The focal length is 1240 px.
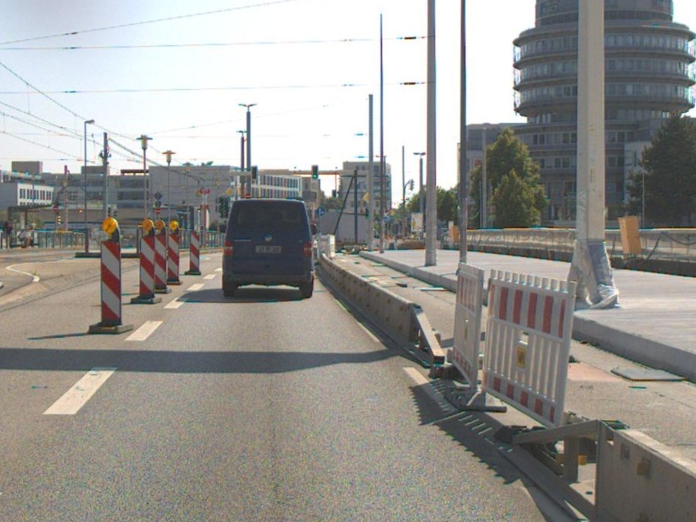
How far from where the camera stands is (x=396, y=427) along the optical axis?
30.2 feet

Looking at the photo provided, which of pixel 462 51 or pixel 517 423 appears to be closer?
pixel 517 423

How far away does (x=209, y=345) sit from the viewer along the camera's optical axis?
14.9m

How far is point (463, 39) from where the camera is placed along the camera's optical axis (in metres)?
34.8

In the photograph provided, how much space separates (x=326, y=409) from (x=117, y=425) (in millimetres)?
1855

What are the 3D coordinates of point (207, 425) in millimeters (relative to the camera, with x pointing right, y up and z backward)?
(-1024, -1139, -9039)

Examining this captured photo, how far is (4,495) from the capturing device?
668 cm

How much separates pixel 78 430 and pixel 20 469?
4.70ft

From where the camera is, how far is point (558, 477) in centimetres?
740

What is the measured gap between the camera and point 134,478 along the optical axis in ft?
23.8

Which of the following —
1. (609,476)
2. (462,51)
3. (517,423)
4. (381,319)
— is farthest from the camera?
(462,51)

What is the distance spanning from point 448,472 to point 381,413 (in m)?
2.21

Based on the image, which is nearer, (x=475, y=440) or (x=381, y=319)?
(x=475, y=440)

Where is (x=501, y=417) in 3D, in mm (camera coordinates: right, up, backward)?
(1208, -1170, -9941)

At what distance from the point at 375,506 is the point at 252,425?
263 centimetres

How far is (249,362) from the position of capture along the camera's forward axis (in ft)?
43.3

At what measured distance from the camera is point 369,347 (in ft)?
49.2

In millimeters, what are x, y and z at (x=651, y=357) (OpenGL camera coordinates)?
(3618, -1090, -15126)

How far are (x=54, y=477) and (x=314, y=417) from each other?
10.00ft

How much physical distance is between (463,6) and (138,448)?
28.1 meters

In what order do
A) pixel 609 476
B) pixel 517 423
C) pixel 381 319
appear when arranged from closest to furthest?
pixel 609 476, pixel 517 423, pixel 381 319

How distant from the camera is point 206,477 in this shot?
7.34m

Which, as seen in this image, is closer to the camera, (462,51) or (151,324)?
(151,324)
